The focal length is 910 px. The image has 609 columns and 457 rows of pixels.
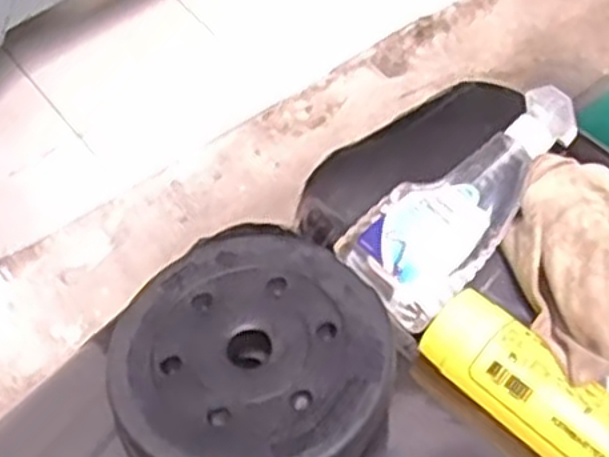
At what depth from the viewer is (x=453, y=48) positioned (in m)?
1.704

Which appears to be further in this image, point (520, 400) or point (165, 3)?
point (165, 3)

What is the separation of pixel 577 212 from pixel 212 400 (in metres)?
0.305

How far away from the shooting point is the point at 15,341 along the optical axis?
1.378 metres

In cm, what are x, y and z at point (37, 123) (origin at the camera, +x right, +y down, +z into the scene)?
(-57.9, -22.9, 200.7)

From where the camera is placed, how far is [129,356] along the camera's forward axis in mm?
595

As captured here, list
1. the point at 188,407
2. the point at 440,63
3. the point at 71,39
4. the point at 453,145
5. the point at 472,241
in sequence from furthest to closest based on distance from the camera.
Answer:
the point at 71,39 > the point at 440,63 > the point at 453,145 > the point at 472,241 > the point at 188,407

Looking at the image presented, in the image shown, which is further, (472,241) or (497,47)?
(497,47)

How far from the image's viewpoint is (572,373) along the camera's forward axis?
0.606 meters

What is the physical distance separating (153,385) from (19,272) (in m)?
0.944

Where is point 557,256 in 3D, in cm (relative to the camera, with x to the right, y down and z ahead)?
(18.3, 2.0, 65.6)

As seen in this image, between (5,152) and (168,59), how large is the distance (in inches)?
24.41

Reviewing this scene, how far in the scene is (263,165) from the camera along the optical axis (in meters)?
1.553

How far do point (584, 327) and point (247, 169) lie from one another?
0.978 meters

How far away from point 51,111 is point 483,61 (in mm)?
945

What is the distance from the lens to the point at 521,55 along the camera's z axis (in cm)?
168.3

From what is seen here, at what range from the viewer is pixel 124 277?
147.4cm

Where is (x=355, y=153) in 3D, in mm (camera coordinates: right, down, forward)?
(46, -68, 826)

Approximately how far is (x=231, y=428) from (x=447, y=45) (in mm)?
1271

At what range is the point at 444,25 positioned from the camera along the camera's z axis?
1752 millimetres

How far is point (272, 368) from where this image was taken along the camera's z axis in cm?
58.9

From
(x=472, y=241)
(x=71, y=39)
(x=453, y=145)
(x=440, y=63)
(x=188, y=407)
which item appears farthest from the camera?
(x=71, y=39)

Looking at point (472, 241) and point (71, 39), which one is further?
point (71, 39)
